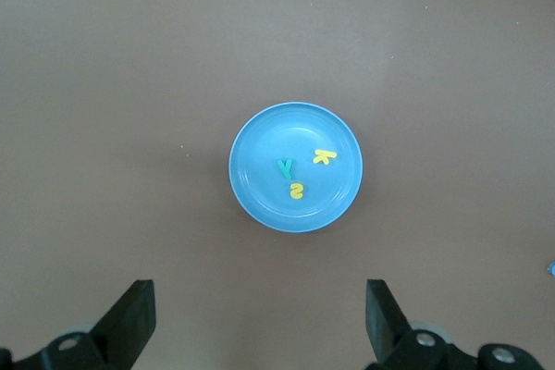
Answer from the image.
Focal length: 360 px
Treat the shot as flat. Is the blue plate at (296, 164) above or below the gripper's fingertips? Above
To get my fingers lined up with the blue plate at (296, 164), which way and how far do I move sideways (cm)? Right: 2.9 cm
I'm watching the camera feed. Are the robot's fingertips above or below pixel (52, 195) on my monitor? Below
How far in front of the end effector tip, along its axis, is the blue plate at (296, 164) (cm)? Roughly 39.0 cm
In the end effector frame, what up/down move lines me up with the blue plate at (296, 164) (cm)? Up: 1.0 cm
